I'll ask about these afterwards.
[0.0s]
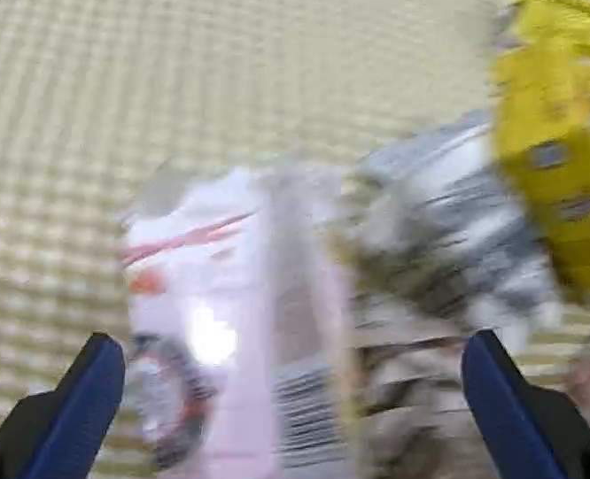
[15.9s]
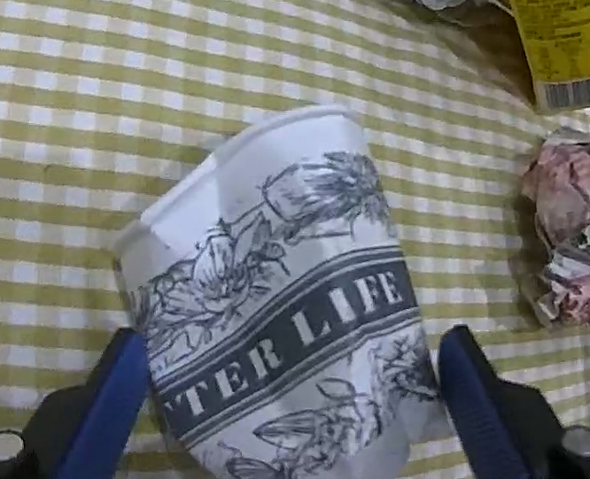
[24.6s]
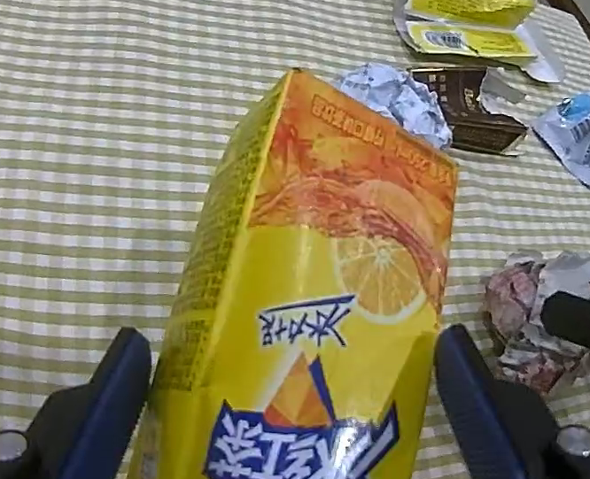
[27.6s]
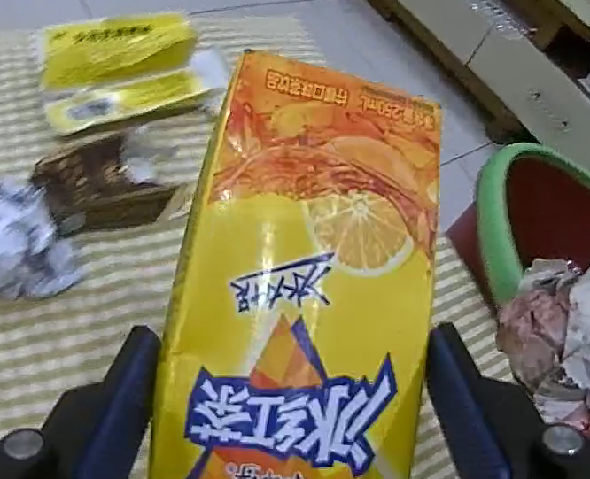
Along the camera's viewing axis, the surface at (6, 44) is 353 mm out.
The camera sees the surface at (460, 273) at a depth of 381 mm.
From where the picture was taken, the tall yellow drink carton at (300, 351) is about 108 mm away.
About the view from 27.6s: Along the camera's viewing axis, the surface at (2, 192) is 246 mm out.
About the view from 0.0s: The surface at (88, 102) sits 229 mm from the camera.
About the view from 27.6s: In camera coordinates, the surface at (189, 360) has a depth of 103 mm.
